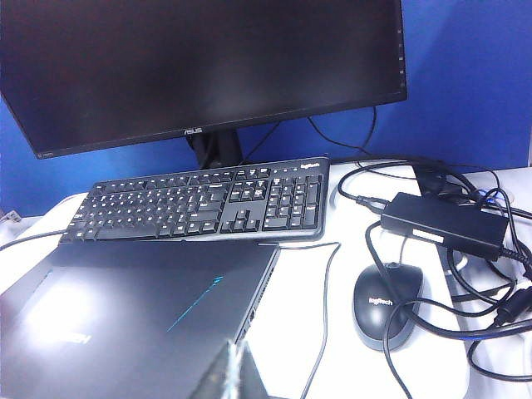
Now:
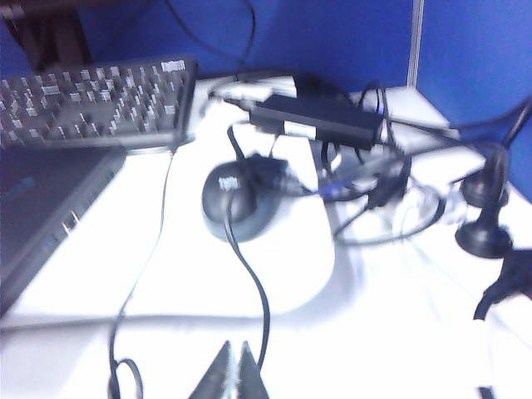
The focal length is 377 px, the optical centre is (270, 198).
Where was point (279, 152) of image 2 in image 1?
[411, 259]
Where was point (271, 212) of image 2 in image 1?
[413, 328]
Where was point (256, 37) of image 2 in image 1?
[377, 130]
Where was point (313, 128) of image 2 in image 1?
[441, 237]
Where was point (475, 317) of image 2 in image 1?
out of view
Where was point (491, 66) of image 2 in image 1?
out of view
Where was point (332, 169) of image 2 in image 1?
[459, 270]
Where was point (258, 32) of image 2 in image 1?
[379, 126]
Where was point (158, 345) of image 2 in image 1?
out of view
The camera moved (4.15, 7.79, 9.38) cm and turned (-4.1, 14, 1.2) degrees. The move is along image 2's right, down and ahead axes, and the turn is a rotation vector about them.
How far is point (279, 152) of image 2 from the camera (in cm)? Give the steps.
Same point in image 1: (411, 259)
Lens distortion: small
Corrected for the turn = (411, 259) rotated by (4.1, -14, -1.2) degrees = (313, 227)
Disparity in y = 227 - 152 = 75 px
Pixels from centre = 227 - 198 = 29 px
Depth = (focal length * move down - pixels from centre * move ahead) / disparity = (377 * 7.79 - 29 * 9.38) / 75 = (2936.83 - 272.02) / 75 = 2664.81 / 75 = 35.5 cm
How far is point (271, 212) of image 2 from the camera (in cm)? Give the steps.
Same point in image 1: (413, 328)
Lens distortion: small
Corrected for the turn = (413, 328) rotated by (4.1, -14, -1.2) degrees = (315, 290)
Disparity in y = 290 - 212 = 78 px
Pixels from centre = 290 - 198 = 92 px
Depth = (focal length * move down - pixels from centre * move ahead) / disparity = (377 * 7.79 - 92 * 9.38) / 78 = (2936.83 - 862.96) / 78 = 2073.87 / 78 = 26.6 cm
